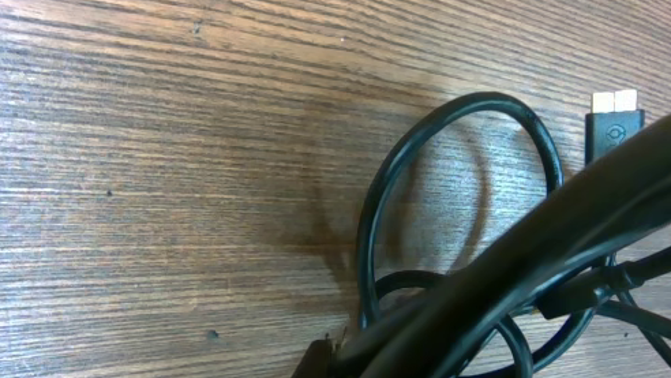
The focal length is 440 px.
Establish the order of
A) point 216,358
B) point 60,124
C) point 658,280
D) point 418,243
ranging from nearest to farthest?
point 60,124 < point 216,358 < point 418,243 < point 658,280

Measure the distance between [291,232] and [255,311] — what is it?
27 millimetres

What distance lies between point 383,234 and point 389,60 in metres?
0.057

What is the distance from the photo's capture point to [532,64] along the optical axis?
0.556 ft

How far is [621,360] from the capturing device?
22.5cm

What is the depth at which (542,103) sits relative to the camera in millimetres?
175

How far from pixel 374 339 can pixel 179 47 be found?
89 millimetres

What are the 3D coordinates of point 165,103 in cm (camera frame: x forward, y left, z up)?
(11.9, 4.5, 2.3)

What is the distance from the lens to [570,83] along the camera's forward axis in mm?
179

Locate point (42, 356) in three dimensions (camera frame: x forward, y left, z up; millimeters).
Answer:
(115, 76, -44)

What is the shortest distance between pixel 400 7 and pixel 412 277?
9.0cm

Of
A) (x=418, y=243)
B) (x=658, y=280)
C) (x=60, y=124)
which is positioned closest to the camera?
(x=60, y=124)

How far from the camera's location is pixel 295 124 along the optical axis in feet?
0.440

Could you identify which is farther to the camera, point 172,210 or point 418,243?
point 418,243

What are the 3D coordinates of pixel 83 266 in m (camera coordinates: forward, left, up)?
(0.116, 0.066, -0.020)

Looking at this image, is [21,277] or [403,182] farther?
[403,182]

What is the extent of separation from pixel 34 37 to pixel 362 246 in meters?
0.100

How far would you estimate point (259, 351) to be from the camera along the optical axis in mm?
140

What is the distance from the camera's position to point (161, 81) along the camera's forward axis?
0.387 feet

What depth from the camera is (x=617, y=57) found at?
189 mm

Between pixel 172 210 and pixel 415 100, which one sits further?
pixel 415 100

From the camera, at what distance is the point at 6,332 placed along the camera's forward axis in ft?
0.364
